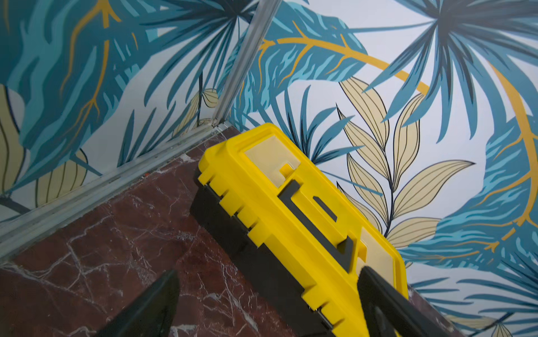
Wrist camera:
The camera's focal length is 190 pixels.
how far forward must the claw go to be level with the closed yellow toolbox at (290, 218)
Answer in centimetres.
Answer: 12.1
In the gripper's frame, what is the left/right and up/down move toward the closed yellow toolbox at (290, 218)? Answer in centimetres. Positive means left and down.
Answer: -2.9, 7.1
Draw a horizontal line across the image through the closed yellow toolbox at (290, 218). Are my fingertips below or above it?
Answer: below
